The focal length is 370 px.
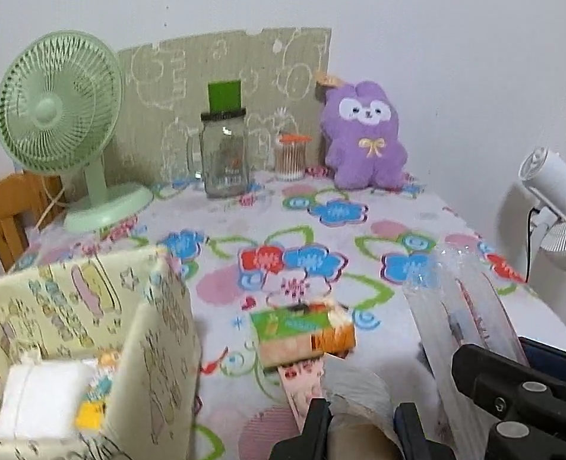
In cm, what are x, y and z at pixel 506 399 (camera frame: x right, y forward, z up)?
(6.0, 7.7, -4.4)

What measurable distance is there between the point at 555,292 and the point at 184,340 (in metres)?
1.197

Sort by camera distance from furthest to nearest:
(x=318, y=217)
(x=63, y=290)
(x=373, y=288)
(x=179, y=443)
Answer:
(x=318, y=217) > (x=373, y=288) > (x=63, y=290) > (x=179, y=443)

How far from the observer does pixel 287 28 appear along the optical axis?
0.617 metres

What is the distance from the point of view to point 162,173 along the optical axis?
71.6cm

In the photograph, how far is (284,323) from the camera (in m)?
0.258

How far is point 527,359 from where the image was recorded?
10.6 centimetres

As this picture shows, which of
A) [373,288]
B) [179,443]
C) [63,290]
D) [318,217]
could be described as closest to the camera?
[179,443]

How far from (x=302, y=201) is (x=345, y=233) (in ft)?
0.417

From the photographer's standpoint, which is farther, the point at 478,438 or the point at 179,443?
the point at 179,443

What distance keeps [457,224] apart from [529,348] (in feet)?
1.309

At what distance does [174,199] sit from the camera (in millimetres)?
622

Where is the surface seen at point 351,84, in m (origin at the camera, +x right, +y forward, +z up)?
(0.117, 0.658, 0.284)

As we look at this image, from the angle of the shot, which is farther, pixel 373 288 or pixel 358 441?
pixel 373 288

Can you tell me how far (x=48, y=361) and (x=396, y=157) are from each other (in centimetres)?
56.2

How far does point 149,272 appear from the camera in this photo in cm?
24.0

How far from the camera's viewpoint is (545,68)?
25.19 inches

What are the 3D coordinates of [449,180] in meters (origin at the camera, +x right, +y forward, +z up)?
(0.366, 0.763, 0.125)

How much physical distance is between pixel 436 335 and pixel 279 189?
0.499 m

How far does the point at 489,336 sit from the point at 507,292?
25.9 centimetres

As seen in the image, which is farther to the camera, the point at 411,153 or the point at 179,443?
the point at 411,153

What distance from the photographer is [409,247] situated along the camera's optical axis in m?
0.415

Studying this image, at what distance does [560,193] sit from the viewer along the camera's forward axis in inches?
23.04
